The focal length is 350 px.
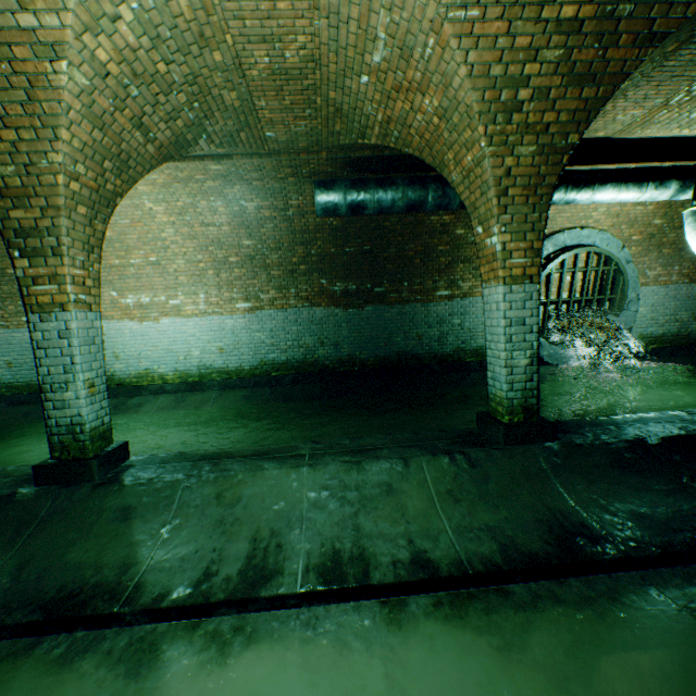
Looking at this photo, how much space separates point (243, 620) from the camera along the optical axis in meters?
2.40

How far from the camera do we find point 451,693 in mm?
1859

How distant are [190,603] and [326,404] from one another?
17.8 ft

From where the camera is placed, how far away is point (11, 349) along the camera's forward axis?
835cm

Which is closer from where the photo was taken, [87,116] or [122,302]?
[87,116]

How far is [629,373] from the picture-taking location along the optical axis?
28.3 ft

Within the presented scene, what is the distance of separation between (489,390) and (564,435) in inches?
38.4

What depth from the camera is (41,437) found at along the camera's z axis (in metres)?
7.12

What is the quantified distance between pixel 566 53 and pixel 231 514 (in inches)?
202

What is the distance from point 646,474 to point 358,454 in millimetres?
2930

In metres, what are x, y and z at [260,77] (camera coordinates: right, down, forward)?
(-1.01, -3.12, 4.02)

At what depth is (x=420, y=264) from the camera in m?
8.66

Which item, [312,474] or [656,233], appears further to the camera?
[656,233]

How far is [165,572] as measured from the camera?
8.92 ft

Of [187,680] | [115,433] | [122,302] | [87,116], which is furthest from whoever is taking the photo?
[122,302]

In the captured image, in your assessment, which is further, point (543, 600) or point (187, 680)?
point (543, 600)

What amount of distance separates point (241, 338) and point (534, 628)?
7.77 meters

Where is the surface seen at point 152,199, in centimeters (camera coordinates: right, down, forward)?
(-395, -301, 705)

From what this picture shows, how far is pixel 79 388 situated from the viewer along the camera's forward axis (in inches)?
145

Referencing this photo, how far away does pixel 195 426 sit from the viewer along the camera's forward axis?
23.6 feet

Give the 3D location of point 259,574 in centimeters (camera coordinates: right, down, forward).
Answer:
(-67, 172, 264)

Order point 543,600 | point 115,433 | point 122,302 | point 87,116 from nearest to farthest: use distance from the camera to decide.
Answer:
point 543,600
point 87,116
point 115,433
point 122,302

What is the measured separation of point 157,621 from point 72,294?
312 cm
